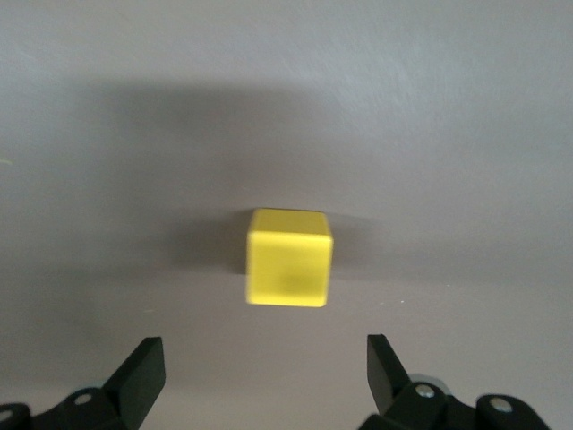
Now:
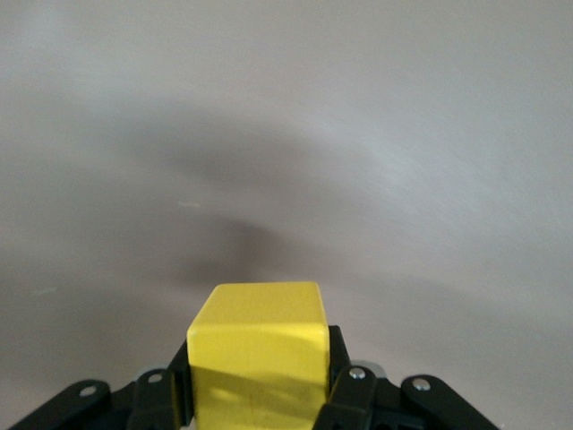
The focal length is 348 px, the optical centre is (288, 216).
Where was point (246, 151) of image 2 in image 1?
[22, 79]
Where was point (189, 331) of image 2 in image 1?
moved
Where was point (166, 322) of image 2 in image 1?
[26, 295]
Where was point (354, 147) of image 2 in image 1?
[139, 38]
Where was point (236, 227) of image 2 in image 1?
[51, 173]
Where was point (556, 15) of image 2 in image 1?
out of view
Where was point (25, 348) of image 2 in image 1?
out of view
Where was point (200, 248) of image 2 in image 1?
[24, 207]
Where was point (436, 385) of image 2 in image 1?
on the gripper
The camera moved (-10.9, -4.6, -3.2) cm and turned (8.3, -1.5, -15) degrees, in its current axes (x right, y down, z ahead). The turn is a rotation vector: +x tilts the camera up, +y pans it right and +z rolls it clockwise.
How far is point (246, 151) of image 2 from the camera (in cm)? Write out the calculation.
Match in image 1: (22, 79)
Lens distortion: small
With the camera's turn undone = (22, 79) rotated by (-8.3, 1.5, 15) degrees = (85, 79)
Disparity in x = 85 − 246 = -161 px
Pixels from centre = 85 − 288 = -203 px
Depth = (focal length × move right − pixels from centre × move ahead) / disparity = (348 × (-10.9) − (-203) × (-3.2)) / (-161) = (-3793.2 − 649.6) / (-161) = -4442.8 / (-161) = 27.6 cm
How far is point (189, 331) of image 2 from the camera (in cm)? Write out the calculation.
Match in image 1: it moved, so can't triangulate
Depth by eye ≈ 12.3 cm
